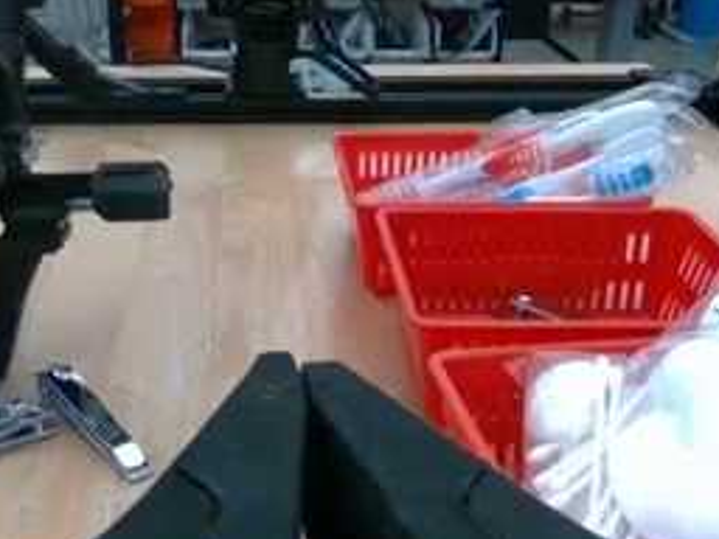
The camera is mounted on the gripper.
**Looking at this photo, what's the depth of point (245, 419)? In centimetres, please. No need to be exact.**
8 cm

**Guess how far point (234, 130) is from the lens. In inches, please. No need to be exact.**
28 in

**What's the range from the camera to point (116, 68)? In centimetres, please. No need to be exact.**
80 cm

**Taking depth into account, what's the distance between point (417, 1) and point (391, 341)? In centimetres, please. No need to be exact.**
198 cm

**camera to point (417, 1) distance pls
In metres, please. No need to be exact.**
2.30 m

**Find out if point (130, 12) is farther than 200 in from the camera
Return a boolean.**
false

